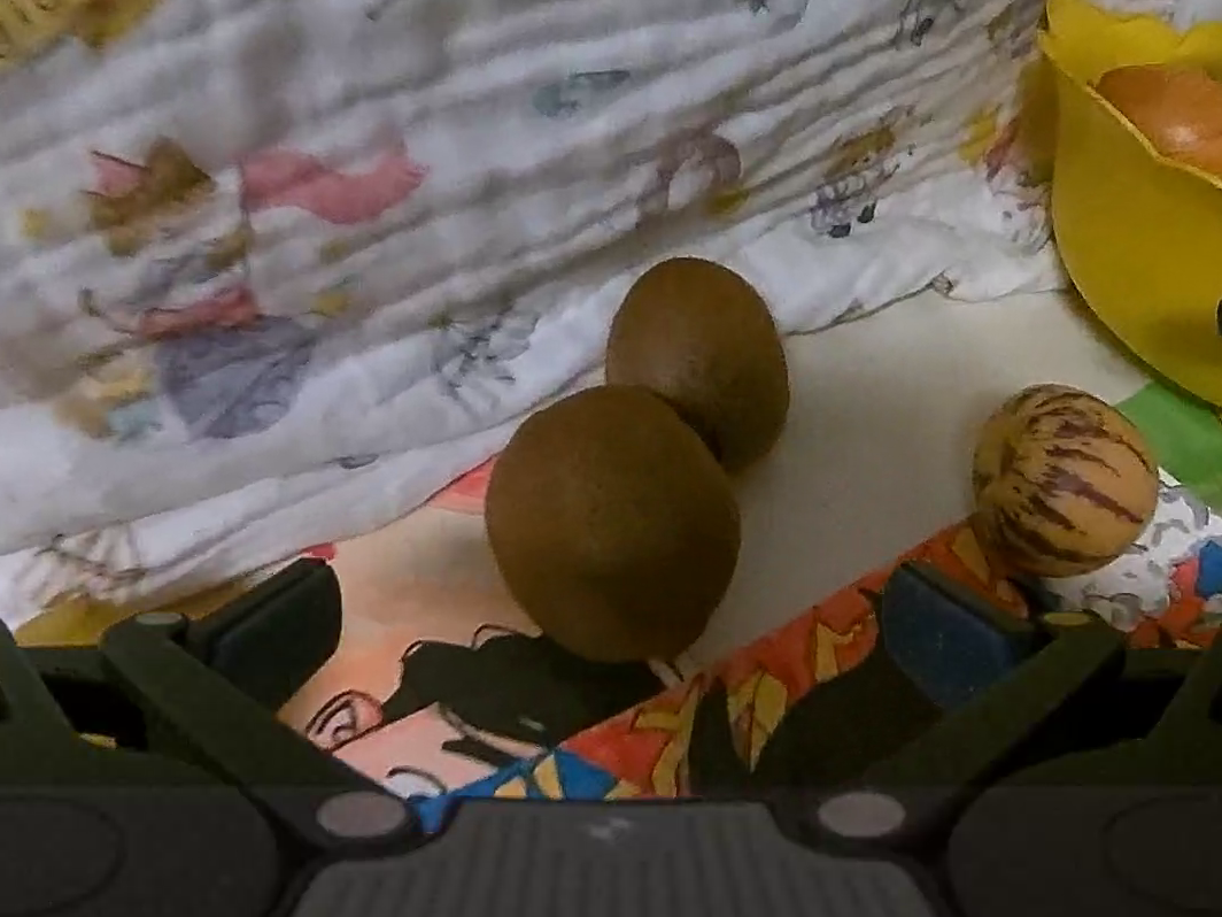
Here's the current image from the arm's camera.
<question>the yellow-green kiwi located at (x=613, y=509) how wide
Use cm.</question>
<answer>Around 6.3 cm across.</answer>
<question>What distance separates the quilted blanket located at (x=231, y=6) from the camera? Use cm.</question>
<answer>Approximately 14.0 cm.</answer>
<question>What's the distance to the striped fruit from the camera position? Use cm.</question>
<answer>Its depth is about 19.0 cm.</answer>
